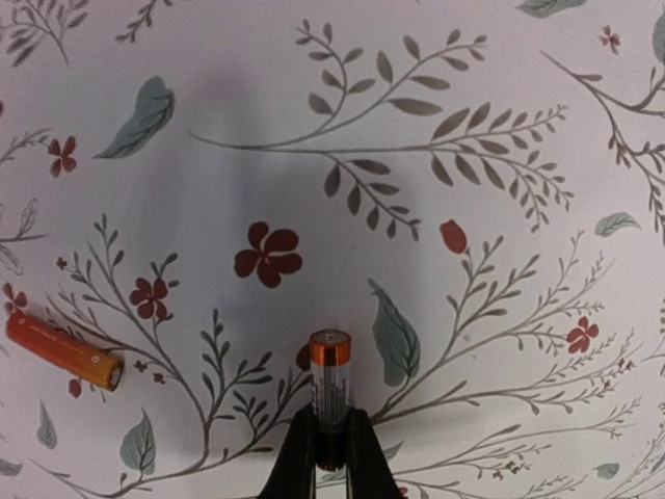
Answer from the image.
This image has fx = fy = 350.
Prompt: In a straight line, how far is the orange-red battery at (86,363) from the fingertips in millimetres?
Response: 73 mm

